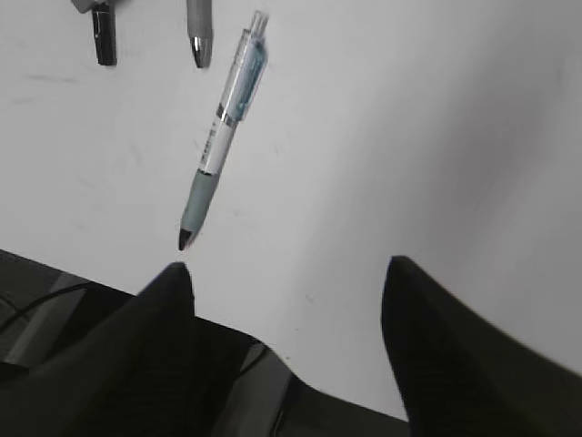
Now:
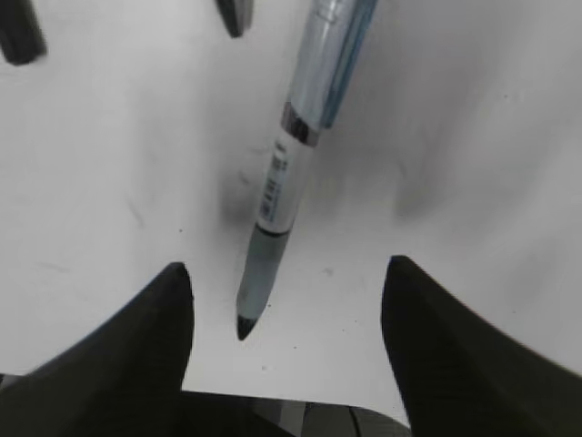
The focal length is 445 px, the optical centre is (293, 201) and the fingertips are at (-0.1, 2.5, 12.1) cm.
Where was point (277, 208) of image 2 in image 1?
[209, 157]
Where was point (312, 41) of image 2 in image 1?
[232, 75]
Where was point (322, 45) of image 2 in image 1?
[236, 78]
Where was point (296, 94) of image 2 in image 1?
[224, 100]
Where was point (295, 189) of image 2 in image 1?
[220, 149]
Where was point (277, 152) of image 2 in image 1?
[212, 127]
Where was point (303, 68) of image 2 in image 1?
[227, 87]
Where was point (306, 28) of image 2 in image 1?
[230, 68]
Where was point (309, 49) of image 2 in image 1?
[231, 79]
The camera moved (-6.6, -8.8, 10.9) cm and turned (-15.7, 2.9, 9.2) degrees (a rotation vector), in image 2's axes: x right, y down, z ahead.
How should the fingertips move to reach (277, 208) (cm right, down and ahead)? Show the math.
In image 1: (209, 157)
Lens distortion: small
With the camera's turn undone = (209, 157) rotated by (15.7, -2.9, -9.2) degrees = (162, 44)
Shift in y = 44 - 208 = -164 px
Pixels from centre = 44 - 201 = -157 px
Depth = (focal length · move down - pixels from centre · move ahead) / shift = (445 · (-8.8) - (-157) · 10.9) / (-164) = (-3916 - (-1711.3)) / (-164) = -2204.7 / (-164) = 13.4 cm
Right of the camera = (x - centre x) · depth / focal length = (277 - 293) · 13.4 / 445 = -0.5 cm
Down from the camera = (y - centre y) · depth / focal length = (208 - 201) · 13.4 / 445 = 0.2 cm
Offset = (right, down, depth) - fingertips = (-0.5, 0.2, 13.4) - (-0.1, 2.5, 12.1) = (-0.4, -2.3, 1.3) cm
Between the fingers? no
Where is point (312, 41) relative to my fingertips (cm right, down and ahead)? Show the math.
In image 1: (232, 75)
Lens distortion: small
With the camera's turn undone = (232, 75) rotated by (15.7, -2.9, -9.2) degrees = (167, -58)
Shift in x = 167 - 312 = -145 px
Pixels from centre = 167 - 293 = -126 px
Depth = (focal length · move right - pixels from centre · move ahead) / shift = (445 · (-6.6) - (-126) · 10.9) / (-145) = (-2937 - (-1373.4)) / (-145) = -1563.6 / (-145) = 10.8 cm
Right of the camera = (x - centre x) · depth / focal length = (312 - 293) · 10.8 / 445 = 0.5 cm
Down from the camera = (y - centre y) · depth / focal length = (41 - 201) · 10.8 / 445 = -3.9 cm
Offset = (right, down, depth) - fingertips = (0.5, -3.9, 10.8) - (-0.1, 2.5, 12.1) = (0.6, -6.4, -1.3) cm
Between the fingers? no
